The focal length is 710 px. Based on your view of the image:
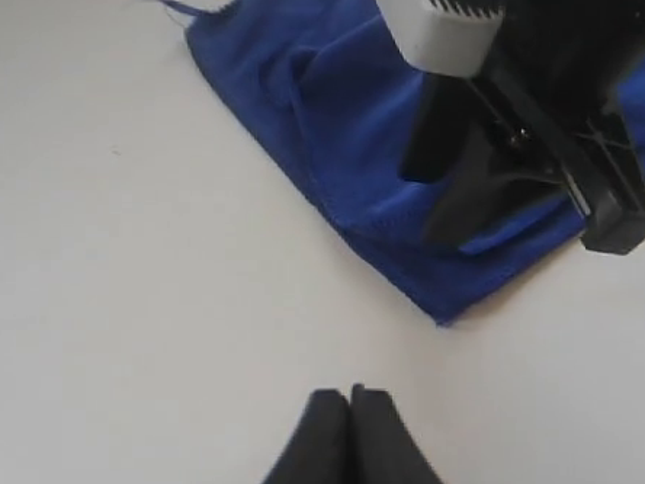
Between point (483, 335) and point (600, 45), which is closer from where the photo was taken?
point (600, 45)

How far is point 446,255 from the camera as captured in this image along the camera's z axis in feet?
1.21

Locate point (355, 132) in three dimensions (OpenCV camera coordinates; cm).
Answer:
(1.9, -6.3, 41.7)

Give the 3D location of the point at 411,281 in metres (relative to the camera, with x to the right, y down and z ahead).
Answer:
(0.045, 0.020, 0.362)

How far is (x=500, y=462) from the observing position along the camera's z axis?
0.31 metres

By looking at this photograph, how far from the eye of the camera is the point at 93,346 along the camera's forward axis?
378 millimetres

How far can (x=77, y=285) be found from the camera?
1.322ft

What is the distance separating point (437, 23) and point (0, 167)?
0.35 m

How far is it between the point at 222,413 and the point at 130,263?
0.11 meters

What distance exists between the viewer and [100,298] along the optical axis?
1.296ft

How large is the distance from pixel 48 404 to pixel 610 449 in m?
0.27

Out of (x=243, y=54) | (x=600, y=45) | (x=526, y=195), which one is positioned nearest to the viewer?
(x=600, y=45)

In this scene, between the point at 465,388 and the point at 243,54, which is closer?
the point at 465,388

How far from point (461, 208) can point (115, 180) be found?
248 mm

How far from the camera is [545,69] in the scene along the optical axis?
22.9 centimetres

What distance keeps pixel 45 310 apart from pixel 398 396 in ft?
0.66

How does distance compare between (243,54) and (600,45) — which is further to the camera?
(243,54)

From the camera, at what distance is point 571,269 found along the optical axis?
0.36m

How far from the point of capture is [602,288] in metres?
0.35

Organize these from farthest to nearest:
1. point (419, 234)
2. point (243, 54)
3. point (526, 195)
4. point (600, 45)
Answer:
point (243, 54)
point (419, 234)
point (526, 195)
point (600, 45)

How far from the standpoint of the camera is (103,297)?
39.5cm

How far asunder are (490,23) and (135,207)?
0.898 feet

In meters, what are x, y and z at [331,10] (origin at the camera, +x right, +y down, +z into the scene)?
(0.006, -0.155, 0.484)
